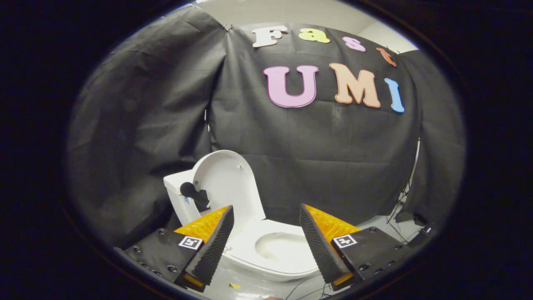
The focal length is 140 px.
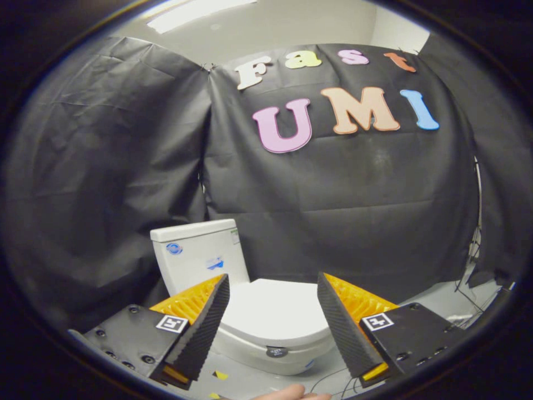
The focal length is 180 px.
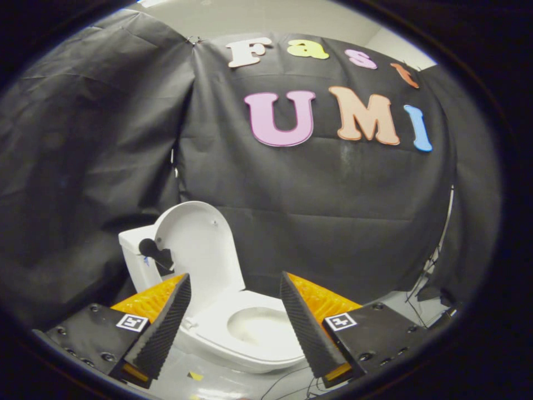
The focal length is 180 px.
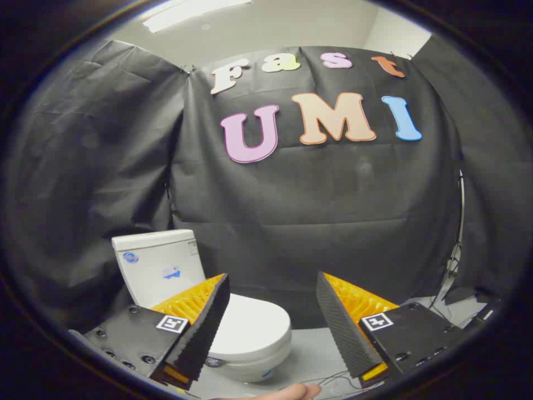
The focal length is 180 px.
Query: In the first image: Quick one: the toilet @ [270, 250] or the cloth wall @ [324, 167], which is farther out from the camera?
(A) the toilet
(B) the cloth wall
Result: (B) the cloth wall
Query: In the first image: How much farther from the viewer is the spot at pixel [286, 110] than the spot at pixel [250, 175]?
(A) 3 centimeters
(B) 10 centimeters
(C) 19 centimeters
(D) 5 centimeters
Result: (B) 10 centimeters
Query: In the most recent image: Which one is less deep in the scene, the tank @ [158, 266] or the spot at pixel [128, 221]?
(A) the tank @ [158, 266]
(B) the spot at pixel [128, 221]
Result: (A) the tank @ [158, 266]
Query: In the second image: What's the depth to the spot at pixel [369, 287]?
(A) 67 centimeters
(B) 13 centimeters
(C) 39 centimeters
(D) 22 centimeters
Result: (A) 67 centimeters
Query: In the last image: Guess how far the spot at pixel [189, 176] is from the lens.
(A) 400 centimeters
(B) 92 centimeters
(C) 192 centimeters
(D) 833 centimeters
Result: (B) 92 centimeters
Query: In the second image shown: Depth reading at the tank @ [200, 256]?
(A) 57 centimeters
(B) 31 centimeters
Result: (A) 57 centimeters
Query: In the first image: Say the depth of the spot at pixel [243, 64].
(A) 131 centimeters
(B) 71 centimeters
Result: (B) 71 centimeters
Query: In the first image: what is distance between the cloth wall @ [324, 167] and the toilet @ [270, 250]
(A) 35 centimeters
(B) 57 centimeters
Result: (B) 57 centimeters
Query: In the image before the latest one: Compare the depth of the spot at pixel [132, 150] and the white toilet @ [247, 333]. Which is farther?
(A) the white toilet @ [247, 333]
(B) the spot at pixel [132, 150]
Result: (B) the spot at pixel [132, 150]
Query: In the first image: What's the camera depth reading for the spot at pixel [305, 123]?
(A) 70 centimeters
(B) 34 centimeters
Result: (A) 70 centimeters
